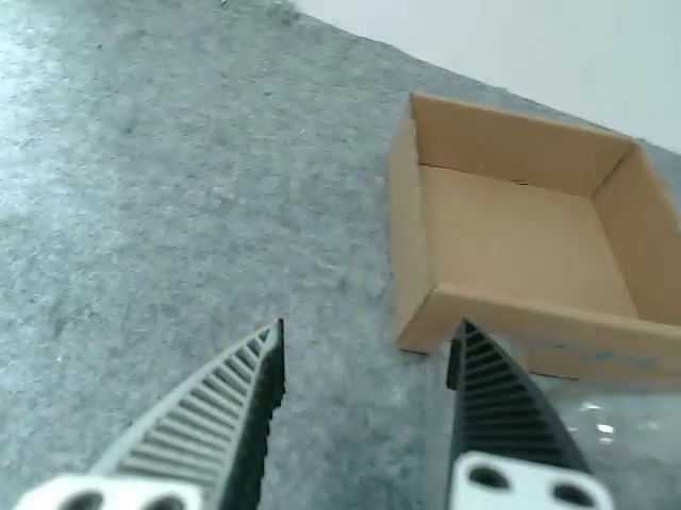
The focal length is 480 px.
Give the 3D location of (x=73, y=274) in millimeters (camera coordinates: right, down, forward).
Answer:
(-128, 7, 233)

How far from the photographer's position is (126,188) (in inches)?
10.64

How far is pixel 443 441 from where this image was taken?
0.659 feet

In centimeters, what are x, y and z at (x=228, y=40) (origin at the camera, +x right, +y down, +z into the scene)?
(-9.0, -17.8, 39.0)

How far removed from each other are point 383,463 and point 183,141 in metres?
0.222

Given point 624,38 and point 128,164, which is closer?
point 128,164

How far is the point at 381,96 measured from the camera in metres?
0.380

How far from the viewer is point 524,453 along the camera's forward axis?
8.7 centimetres

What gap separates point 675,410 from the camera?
0.220 m

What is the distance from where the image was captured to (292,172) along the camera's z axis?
0.985 feet

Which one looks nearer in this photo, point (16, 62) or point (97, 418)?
point (97, 418)

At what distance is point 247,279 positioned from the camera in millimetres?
245

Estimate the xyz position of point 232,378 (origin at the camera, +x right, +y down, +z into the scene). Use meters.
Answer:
(-0.023, 0.025, 0.102)

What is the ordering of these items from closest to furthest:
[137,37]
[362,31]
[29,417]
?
[29,417]
[137,37]
[362,31]

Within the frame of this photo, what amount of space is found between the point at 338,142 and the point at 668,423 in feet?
0.803

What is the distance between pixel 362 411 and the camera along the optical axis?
21.2 centimetres

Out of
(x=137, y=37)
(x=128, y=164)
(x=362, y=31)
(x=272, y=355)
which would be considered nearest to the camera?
(x=272, y=355)

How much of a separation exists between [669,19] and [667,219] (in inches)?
7.99

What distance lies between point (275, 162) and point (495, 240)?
0.499 feet

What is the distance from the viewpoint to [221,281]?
0.795ft

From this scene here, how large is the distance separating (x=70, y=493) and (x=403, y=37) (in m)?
0.482

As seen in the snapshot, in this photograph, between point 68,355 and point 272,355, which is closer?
point 272,355
